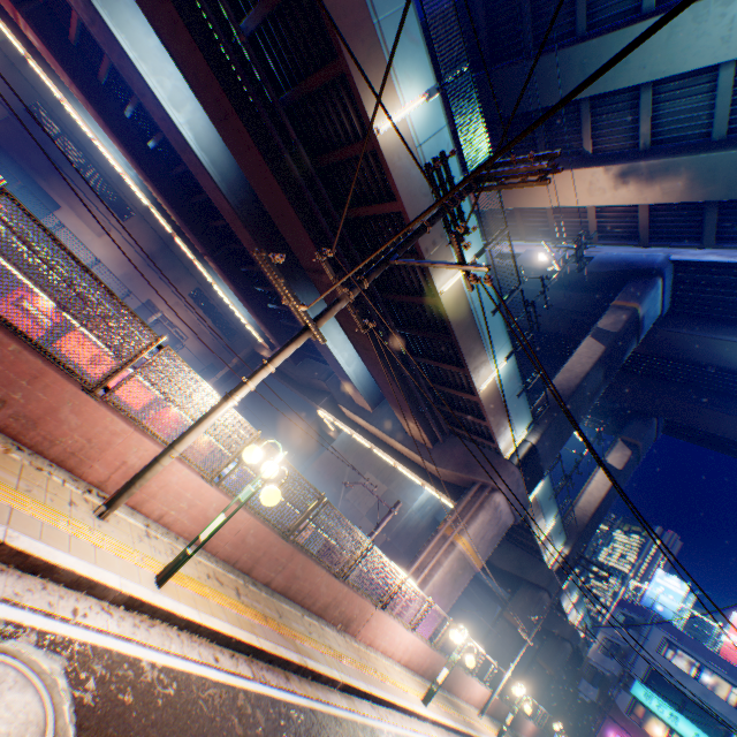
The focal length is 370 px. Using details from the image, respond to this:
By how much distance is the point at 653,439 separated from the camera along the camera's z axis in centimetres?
3192

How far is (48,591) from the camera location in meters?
3.77

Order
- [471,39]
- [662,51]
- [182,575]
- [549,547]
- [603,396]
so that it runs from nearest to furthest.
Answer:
1. [182,575]
2. [662,51]
3. [471,39]
4. [549,547]
5. [603,396]

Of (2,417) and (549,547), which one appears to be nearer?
(2,417)

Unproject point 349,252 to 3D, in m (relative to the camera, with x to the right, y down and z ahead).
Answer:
(-0.71, -4.34, 13.81)

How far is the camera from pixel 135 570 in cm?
485

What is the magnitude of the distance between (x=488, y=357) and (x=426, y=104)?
905 centimetres

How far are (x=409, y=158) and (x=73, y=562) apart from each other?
35.9 feet

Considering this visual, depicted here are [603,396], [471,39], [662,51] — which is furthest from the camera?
[603,396]

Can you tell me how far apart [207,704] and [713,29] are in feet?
76.8

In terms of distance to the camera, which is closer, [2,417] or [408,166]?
[2,417]

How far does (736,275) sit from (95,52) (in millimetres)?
36783

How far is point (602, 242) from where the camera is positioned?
23.2 meters

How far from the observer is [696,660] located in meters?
32.8

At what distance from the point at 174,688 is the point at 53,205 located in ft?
162

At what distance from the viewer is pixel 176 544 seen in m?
6.43

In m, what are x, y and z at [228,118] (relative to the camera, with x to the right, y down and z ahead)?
(-4.15, -7.43, 10.93)

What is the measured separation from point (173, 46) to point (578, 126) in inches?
773

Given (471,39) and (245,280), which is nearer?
(471,39)

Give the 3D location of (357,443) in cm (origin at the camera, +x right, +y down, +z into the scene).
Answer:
(-110, 762, 3722)

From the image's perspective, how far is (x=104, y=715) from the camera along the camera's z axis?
10.6 ft

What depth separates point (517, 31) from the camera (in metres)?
18.8

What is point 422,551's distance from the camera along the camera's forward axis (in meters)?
17.2
